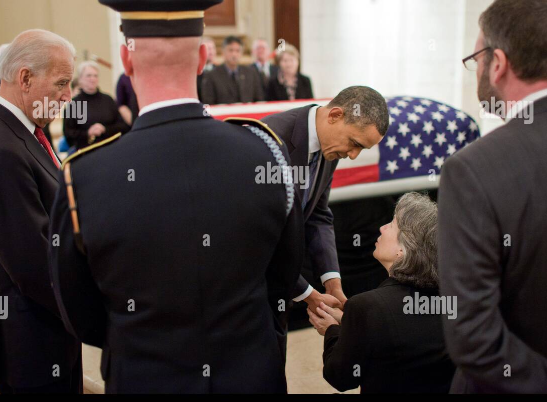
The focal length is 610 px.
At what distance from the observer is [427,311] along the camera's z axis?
1.71 metres

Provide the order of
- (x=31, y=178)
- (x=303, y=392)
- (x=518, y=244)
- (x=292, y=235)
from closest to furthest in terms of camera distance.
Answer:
(x=518, y=244)
(x=292, y=235)
(x=31, y=178)
(x=303, y=392)

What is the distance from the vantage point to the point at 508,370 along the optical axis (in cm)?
122

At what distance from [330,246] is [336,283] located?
173 mm

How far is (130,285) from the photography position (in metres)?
1.26

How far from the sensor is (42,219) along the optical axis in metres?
1.75

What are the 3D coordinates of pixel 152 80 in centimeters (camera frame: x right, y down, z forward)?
(-25, -25, 126)

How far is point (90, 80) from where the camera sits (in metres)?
6.02

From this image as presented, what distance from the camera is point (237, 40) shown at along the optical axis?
23.8 feet

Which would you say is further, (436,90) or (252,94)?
(436,90)

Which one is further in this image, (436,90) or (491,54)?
(436,90)

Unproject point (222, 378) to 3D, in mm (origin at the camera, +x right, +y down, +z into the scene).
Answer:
(-115, 398, 1361)

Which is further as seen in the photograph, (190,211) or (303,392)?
(303,392)

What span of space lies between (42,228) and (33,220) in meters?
0.03

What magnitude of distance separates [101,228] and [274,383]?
0.56 m

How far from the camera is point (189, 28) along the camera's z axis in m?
1.27

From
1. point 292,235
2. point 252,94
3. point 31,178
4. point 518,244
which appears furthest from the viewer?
point 252,94

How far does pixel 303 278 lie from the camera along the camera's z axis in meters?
2.10

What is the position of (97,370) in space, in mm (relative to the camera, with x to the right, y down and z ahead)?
(-967, 930, 3348)

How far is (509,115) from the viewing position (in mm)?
1265

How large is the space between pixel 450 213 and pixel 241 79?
6.21m

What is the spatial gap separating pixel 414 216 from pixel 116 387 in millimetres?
999

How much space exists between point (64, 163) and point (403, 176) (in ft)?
11.9
